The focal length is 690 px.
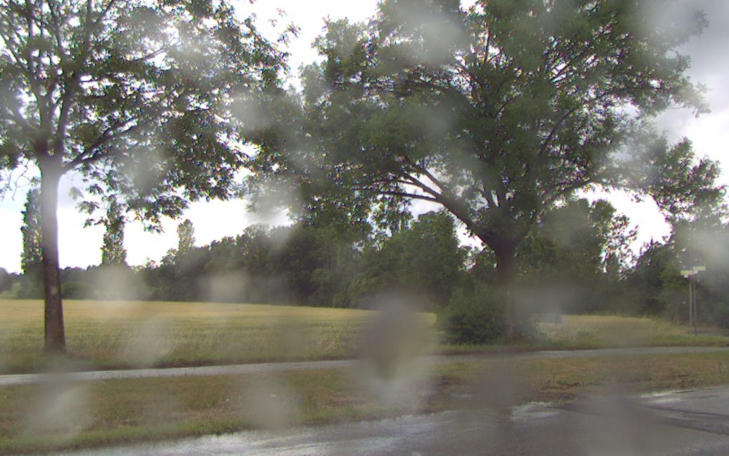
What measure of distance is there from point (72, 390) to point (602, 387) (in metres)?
8.16

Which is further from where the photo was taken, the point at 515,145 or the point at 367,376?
the point at 515,145

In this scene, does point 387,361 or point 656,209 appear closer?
point 387,361

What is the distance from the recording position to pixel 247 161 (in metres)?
19.7

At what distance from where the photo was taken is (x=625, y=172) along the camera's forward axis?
22659 millimetres

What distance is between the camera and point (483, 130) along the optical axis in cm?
2016

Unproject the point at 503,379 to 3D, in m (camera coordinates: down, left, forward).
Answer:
(2.62, -2.48, 12.66)

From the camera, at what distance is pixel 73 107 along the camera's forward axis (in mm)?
12624

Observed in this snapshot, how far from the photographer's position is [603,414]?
8.58 meters

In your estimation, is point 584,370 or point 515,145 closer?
point 584,370

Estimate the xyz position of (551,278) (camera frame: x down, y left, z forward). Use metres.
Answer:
(4.84, -18.40, 70.88)

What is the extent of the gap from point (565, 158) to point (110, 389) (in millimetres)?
19771

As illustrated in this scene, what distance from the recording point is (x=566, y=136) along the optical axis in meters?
23.5

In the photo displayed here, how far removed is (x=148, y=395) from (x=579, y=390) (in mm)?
6517

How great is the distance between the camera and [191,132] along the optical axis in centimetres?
1348

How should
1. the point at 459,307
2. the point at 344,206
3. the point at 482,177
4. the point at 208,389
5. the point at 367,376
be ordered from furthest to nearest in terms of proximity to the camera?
the point at 459,307 → the point at 482,177 → the point at 344,206 → the point at 367,376 → the point at 208,389

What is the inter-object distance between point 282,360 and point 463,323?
827cm

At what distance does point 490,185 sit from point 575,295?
53040mm

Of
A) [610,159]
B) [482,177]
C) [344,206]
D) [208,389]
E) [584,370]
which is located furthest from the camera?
[610,159]

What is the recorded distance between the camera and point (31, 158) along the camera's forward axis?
16.0 metres

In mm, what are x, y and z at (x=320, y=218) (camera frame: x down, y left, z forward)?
(-238, 1199, 18355)

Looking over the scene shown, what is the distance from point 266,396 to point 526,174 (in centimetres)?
1699

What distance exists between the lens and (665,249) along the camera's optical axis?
68.1 meters
